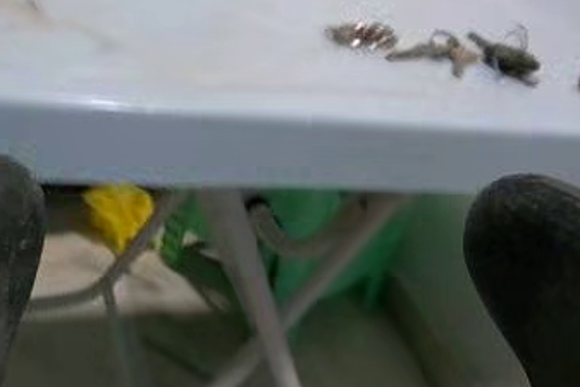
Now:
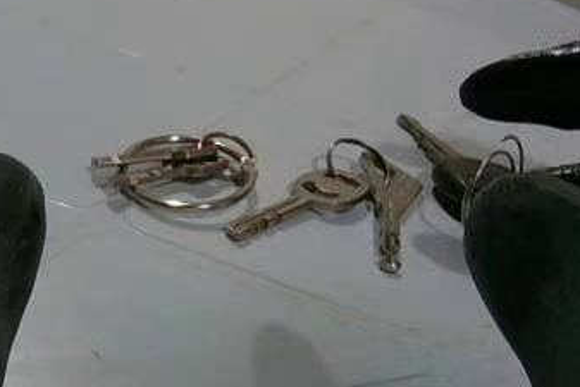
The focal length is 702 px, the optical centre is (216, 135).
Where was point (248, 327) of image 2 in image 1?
[401, 79]
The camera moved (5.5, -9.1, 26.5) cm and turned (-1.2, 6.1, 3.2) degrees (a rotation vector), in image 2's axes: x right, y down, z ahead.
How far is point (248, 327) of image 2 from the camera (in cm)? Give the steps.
In image 1: (401, 79)
Lens distortion: small
With the camera's turn undone = (401, 79) rotated by (1.2, -6.1, -3.2) degrees = (320, 58)
Parallax in y = 58 - 327 = -269 px
Pixels from centre = 58 - 135 = -77 px
Depth = (focal length × move down - pixels from centre × move ahead) / parallax = (702 × (-9.1) - (-77) × 26.5) / (-269) = (-6388.2 - (-2040.5)) / (-269) = -4347.7 / (-269) = 16.2 cm
